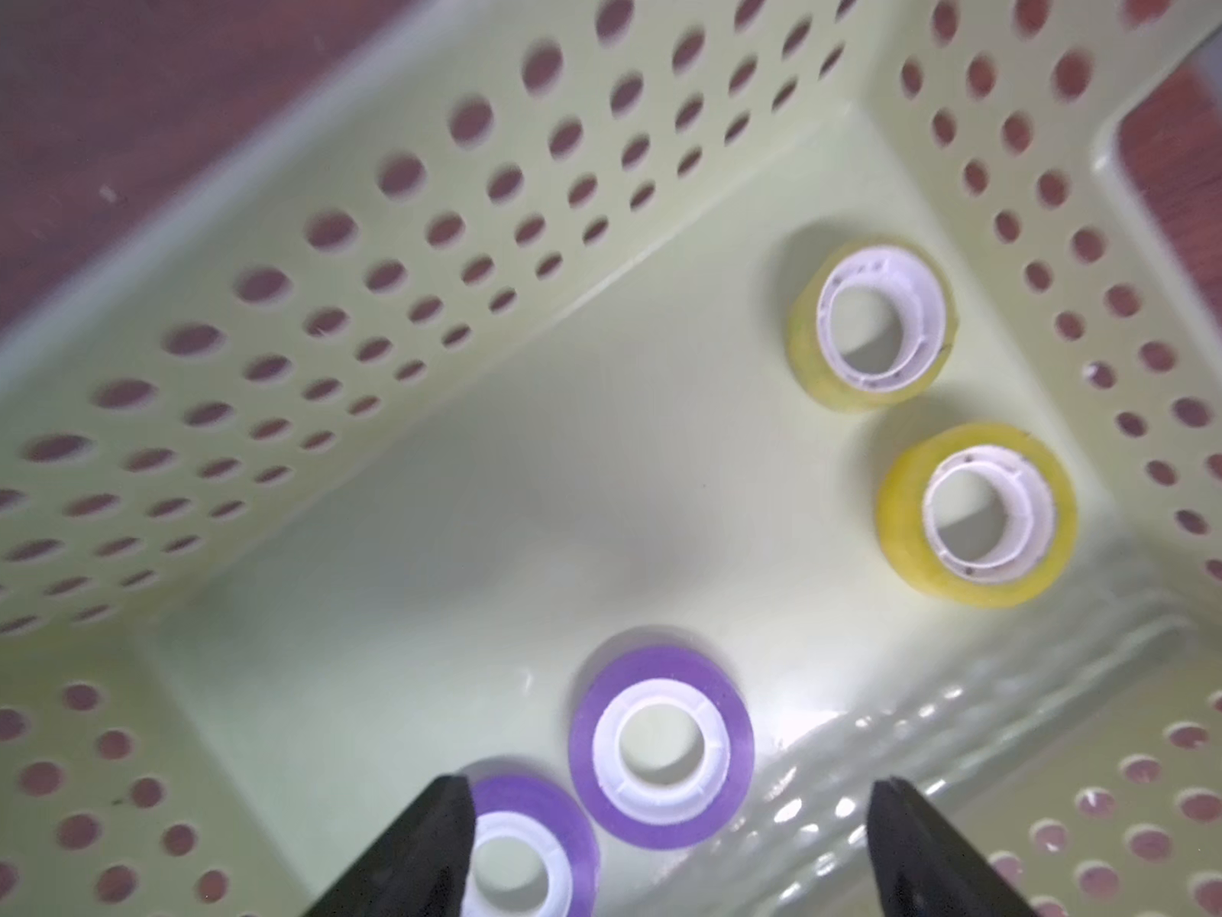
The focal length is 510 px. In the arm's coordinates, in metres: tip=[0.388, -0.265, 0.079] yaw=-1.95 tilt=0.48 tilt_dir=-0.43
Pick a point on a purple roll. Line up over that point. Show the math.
Purple roll: at (661, 745)
Spot straight below the gripper: (669, 679)
Gap right in the picture ≈ -0.002 m
Gap up in the picture ≈ -0.019 m
Picture right, in the arm's axes = (cos(yaw), sin(yaw)) = (cos(-1.95), sin(-1.95)) = (-0.370, -0.929)
Picture up, in the arm's axes = (-sin(yaw), cos(yaw)) = (0.929, -0.370)
Move = gap right × picture right + gap up × picture up = -0.002 × (-0.370, -0.929) + (-0.019) × (0.929, -0.370) = (-0.017, 0.009) m
Target = tip + move = (0.388, -0.265) + (-0.017, 0.009) = (0.371, -0.256) m
Distance to move = √((-0.017)² + 0.009²) = 0.019 m
Already lined up (within 0.02 m)? 0.019 < 0.02, so yes
